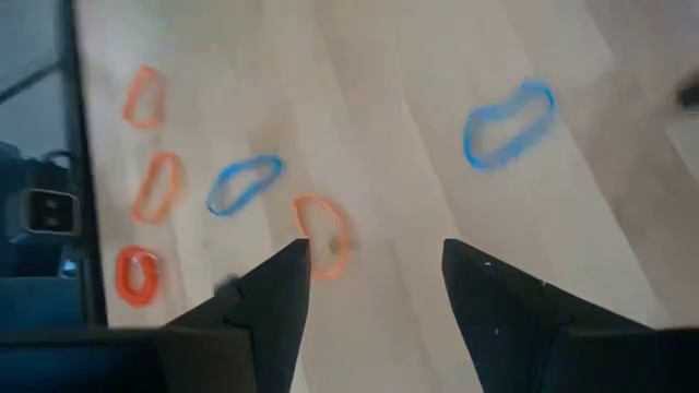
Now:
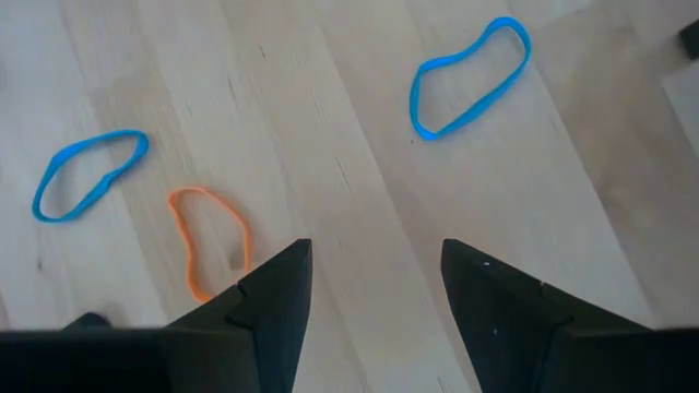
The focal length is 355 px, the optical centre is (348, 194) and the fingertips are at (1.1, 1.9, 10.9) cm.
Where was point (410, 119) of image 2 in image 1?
[464, 151]
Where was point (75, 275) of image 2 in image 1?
[228, 251]
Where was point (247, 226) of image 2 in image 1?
[344, 224]
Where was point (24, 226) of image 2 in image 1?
[199, 217]
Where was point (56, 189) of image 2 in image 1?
[221, 193]
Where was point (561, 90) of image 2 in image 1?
[582, 133]
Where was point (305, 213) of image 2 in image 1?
[386, 215]
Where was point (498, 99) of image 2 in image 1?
[531, 138]
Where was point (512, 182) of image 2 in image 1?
[542, 200]
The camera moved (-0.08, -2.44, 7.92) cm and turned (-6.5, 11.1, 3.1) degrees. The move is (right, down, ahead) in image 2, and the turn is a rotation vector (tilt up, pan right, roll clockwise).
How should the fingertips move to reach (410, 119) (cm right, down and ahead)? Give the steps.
In image 1: (464, 151)
Lens distortion: small
Without the rotation = (464, 151) rotated by (6.5, -11.1, -3.1) degrees = (390, 108)
Parallax in x = 390 - 410 = -20 px
Pixels from centre = 390 - 348 = 42 px
Depth = (focal length * move right - pixels from centre * move ahead) / parallax = (355 * (-0.08) - 42 * 7.92) / (-20) = (-28.4 - 332.64) / (-20) = -361.04 / (-20) = 18.1 cm
Right of the camera = (x - centre x) * depth / focal length = (410 - 348) * 18.1 / 355 = 3.2 cm
Down from the camera = (y - centre y) * depth / focal length = (119 - 194) * 18.1 / 355 = -3.8 cm
Offset = (right, down, depth) - fingertips = (3.2, -3.8, 18.1) - (1.1, 1.9, 10.9) = (2.1, -5.7, 7.2) cm
Between the fingers? no
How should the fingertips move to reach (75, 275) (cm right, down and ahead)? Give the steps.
In image 1: (228, 251)
Lens distortion: small
Without the rotation = (228, 251) rotated by (6.5, -11.1, -3.1) degrees = (150, 222)
Parallax in x = 150 - 75 = 75 px
Pixels from centre = 150 - 348 = -198 px
Depth = (focal length * move right - pixels from centre * move ahead) / parallax = (355 * (-0.08) - (-198) * 7.92) / 75 = (-28.4 - (-1568.16)) / 75 = 1539.76 / 75 = 20.5 cm
Right of the camera ~ -15.9 cm
Down from the camera ~ 4.8 cm
Offset = (right, down, depth) - fingertips = (-15.9, 4.8, 20.5) - (1.1, 1.9, 10.9) = (-17.0, 2.9, 9.6) cm
Between the fingers? no
